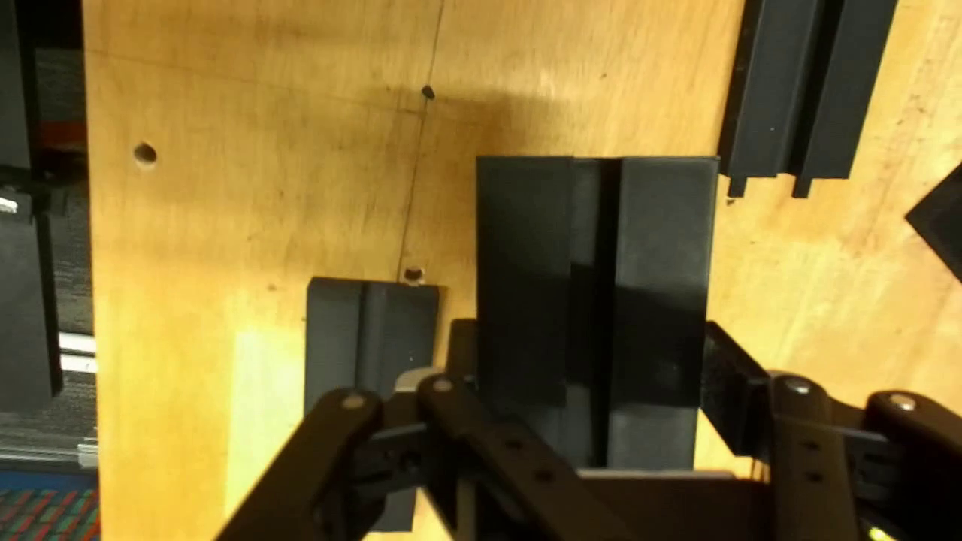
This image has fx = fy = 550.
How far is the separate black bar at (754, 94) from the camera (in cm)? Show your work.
Actual size ≈ 3.5 cm
Opposite edges: (729, 89), (800, 103)
Apparent size = √((800 − 729)² + (103 − 89)²) = 72 px
Depth = focal length × actual size ÷ apparent size = 550 × 3.5 ÷ 72 = 26.7 cm
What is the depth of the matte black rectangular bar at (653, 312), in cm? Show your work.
Actual size ≈ 2.5 cm
Opposite edges: (614, 309), (705, 316)
Apparent size = √((705 − 614)² + (316 − 309)²) = 91 px
Depth = focal length × actual size ÷ apparent size = 550 × 2.5 ÷ 91 = 15.1 cm
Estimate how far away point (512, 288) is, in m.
0.146
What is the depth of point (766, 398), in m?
0.119
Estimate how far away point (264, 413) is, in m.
0.301
